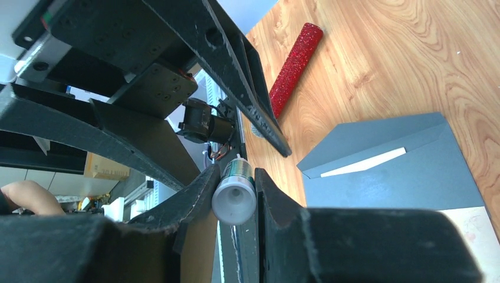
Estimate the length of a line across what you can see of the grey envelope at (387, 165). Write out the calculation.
Real span ~ 21.8 cm
Edges: (303, 173), (463, 159)
Span in pixels = sqrt((463 - 303)**2 + (173 - 159)**2) = 161 px
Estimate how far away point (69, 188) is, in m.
4.07
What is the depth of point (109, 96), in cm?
15.3
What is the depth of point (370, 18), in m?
0.41
